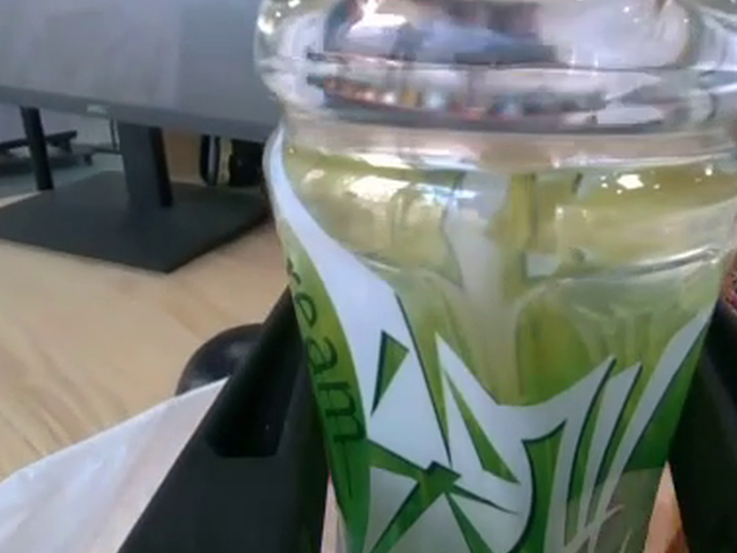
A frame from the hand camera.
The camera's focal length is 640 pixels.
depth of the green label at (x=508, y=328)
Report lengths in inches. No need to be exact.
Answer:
3in
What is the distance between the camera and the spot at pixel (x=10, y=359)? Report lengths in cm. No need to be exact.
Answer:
43cm
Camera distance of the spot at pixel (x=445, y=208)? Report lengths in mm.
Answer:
68mm
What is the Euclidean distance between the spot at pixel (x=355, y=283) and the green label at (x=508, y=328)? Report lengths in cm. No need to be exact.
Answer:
2cm
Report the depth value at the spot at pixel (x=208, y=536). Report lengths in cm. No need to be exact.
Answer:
7cm
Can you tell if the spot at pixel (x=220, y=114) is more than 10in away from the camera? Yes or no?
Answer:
yes
